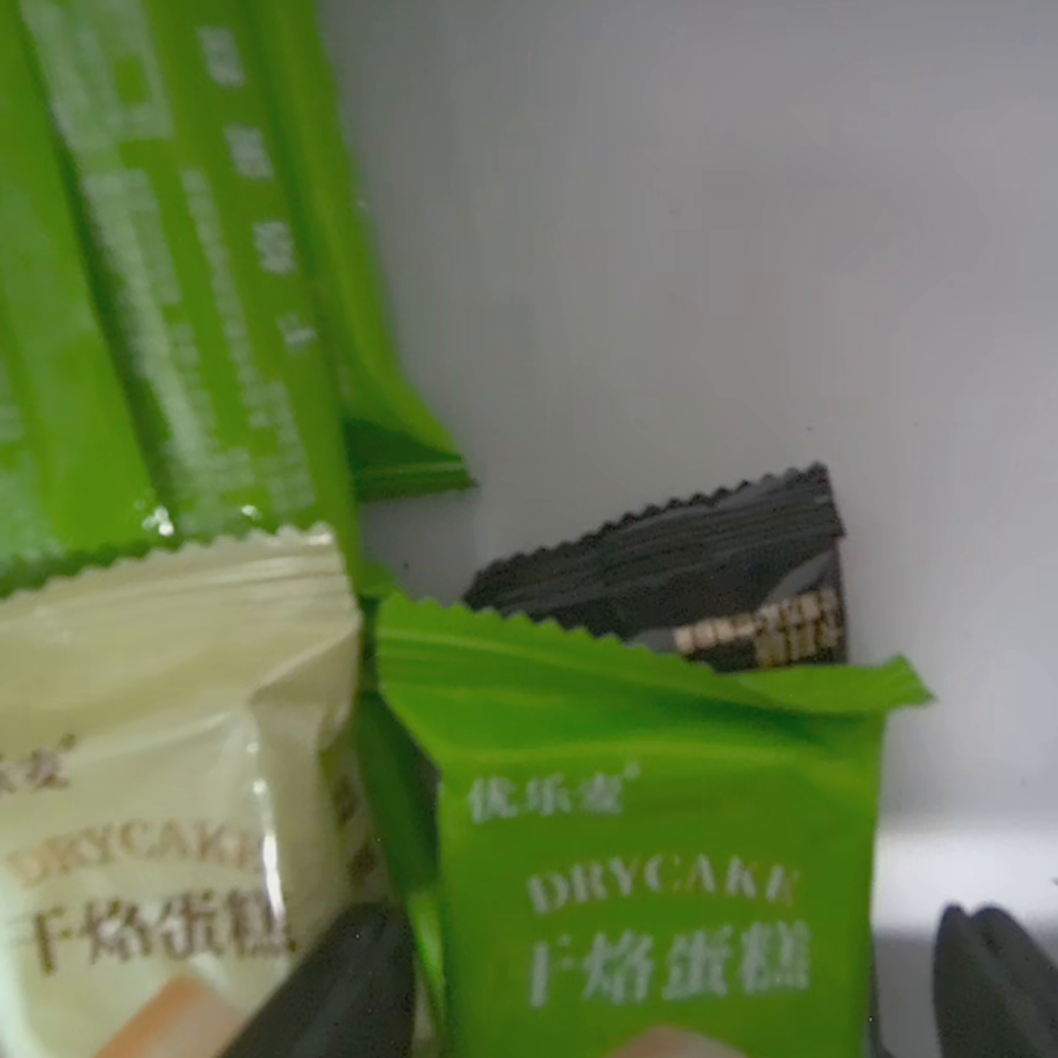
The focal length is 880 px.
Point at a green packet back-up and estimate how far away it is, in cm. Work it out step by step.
Pixel: (648, 809)
Endpoints: (399, 882), (869, 940)
Apparent size = √((869 − 399)² + (940 − 882)²) = 474 px
Real size ≈ 4.5 cm
Depth = focal length × real size / apparent size = 880 × 4.5 / 474 = 8.4 cm
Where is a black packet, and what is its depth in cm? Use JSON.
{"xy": [710, 575], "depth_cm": 10.0}
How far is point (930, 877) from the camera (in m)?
0.117
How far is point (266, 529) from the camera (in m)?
0.080
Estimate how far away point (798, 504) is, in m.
0.103
